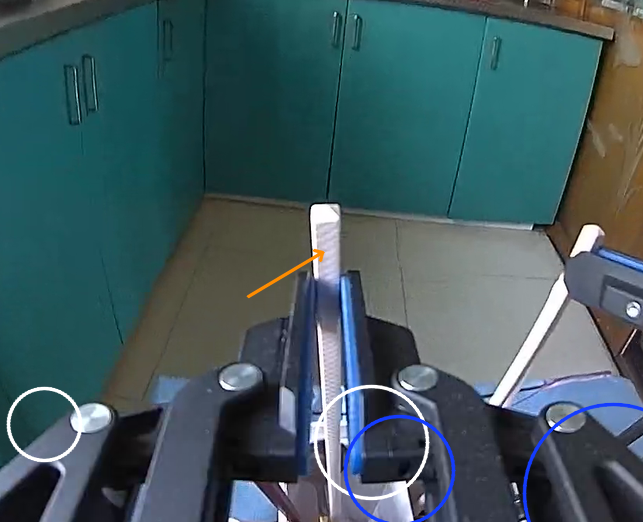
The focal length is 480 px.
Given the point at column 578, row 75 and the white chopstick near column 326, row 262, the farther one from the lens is the point at column 578, row 75.
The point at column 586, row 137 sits 5 ft from the camera.
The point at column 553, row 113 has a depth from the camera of 4 ft.
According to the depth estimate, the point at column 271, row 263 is 5 ft from the camera.
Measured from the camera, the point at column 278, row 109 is 5 ft away.
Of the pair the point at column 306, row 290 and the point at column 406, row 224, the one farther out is the point at column 406, row 224.
